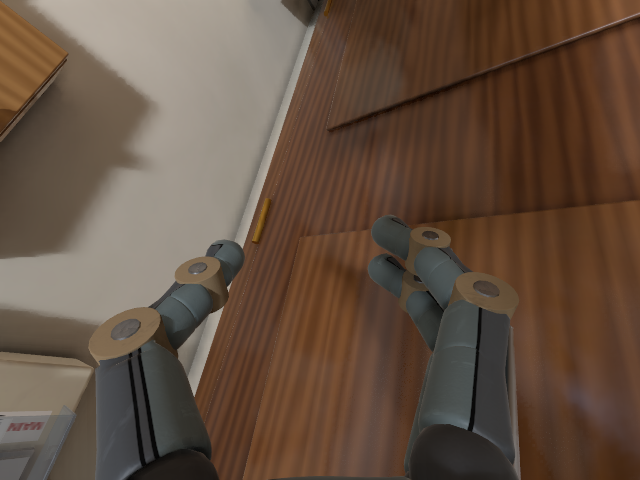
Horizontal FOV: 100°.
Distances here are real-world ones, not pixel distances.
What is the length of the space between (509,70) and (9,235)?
72.8 centimetres

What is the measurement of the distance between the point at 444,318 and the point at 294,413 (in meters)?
0.335

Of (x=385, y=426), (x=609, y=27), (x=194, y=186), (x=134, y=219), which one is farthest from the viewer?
(x=194, y=186)

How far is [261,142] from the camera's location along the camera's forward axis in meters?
0.763

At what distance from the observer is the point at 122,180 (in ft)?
1.555

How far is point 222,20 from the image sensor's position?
684mm

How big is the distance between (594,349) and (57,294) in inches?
24.77

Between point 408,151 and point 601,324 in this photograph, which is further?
point 408,151

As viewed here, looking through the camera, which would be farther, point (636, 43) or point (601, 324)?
point (636, 43)

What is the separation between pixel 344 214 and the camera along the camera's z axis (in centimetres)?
44.5

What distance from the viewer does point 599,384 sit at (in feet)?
0.693

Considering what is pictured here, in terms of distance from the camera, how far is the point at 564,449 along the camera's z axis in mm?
207

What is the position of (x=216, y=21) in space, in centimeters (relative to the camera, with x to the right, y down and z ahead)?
(-25.5, -53.8, 66.8)

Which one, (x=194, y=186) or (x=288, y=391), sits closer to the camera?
(x=288, y=391)

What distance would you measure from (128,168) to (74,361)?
31.4 cm

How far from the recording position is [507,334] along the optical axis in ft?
0.203

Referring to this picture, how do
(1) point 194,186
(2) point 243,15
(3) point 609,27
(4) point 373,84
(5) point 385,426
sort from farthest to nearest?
(2) point 243,15 → (1) point 194,186 → (4) point 373,84 → (3) point 609,27 → (5) point 385,426

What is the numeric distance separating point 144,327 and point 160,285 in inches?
20.08

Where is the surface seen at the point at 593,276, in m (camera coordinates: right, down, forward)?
(0.242, 0.032, 0.240)

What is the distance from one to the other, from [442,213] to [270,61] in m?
0.757

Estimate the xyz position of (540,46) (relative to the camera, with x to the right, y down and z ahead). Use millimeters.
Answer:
(303, -266, 373)

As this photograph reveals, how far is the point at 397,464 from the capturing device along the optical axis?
0.846 feet

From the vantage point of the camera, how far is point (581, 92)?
1.062 ft
